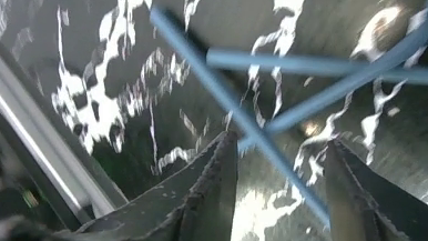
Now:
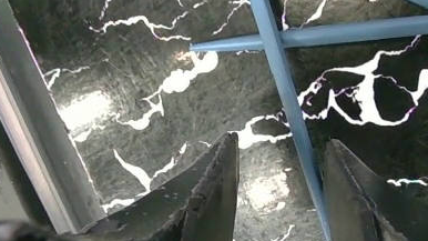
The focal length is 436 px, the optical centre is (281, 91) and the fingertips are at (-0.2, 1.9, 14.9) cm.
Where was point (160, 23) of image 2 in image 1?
[189, 148]
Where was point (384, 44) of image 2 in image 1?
[329, 110]
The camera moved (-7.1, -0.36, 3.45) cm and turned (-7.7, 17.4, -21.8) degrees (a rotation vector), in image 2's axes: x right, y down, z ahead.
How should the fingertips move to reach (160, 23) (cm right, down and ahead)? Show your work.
In image 1: (189, 148)
Lens distortion: small
Corrected for the turn = (189, 148) rotated by (7.7, -17.4, 21.8) degrees = (34, 23)
Shift in x = 34 - 160 = -126 px
Pixels from centre = 34 - 281 = -247 px
Depth = (focal length * move right - pixels from centre * move ahead) / shift = (436 * (-7.1) - (-247) * 3.45) / (-126) = (-3095.6 - (-852.15)) / (-126) = -2243.45 / (-126) = 17.8 cm
Right of the camera = (x - centre x) * depth / focal length = (160 - 281) * 17.8 / 436 = -4.9 cm
Down from the camera = (y - centre y) * depth / focal length = (23 - 91) * 17.8 / 436 = -2.8 cm
From the fingertips = (right, down, depth) - fingertips = (-4.9, -2.8, 17.8) - (-0.2, 1.9, 14.9) = (-4.7, -4.7, 2.9) cm
Between the fingers? no
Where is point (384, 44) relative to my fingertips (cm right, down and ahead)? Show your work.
In image 1: (329, 110)
Lens distortion: small
Corrected for the turn = (329, 110) rotated by (7.7, -17.4, 21.8) degrees = (199, 43)
Shift in x = 199 - 384 = -185 px
Pixels from centre = 199 - 281 = -82 px
Depth = (focal length * move right - pixels from centre * move ahead) / shift = (436 * (-7.1) - (-82) * 3.45) / (-185) = (-3095.6 - (-282.9)) / (-185) = -2812.7 / (-185) = 15.2 cm
Right of the camera = (x - centre x) * depth / focal length = (384 - 281) * 15.2 / 436 = 3.6 cm
Down from the camera = (y - centre y) * depth / focal length = (44 - 91) * 15.2 / 436 = -1.6 cm
From the fingertips = (right, down, depth) - fingertips = (3.6, -1.6, 15.2) - (-0.2, 1.9, 14.9) = (3.8, -3.5, 0.3) cm
Between the fingers? no
